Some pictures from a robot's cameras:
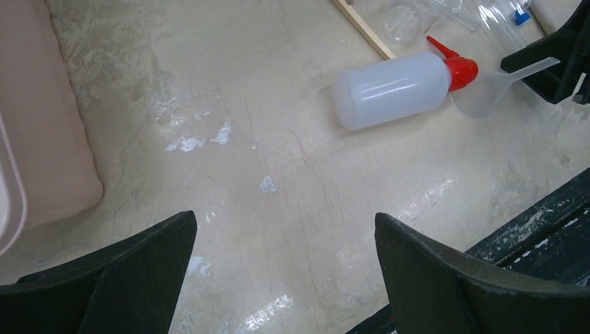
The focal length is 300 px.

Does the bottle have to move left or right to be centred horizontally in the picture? Left.
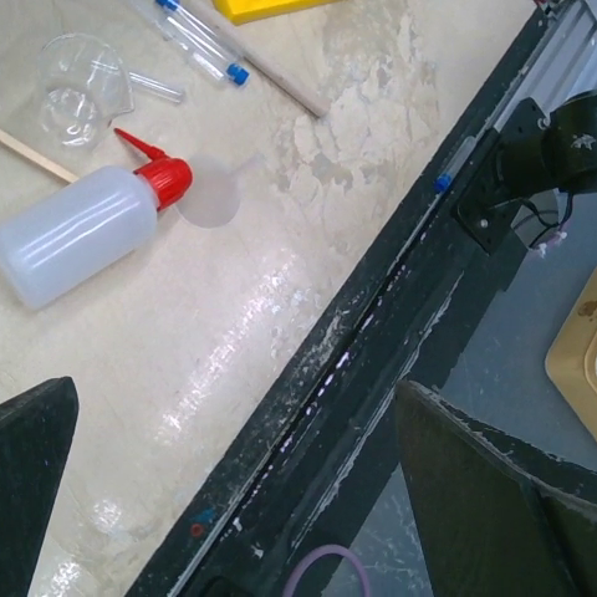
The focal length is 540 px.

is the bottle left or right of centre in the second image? Left.
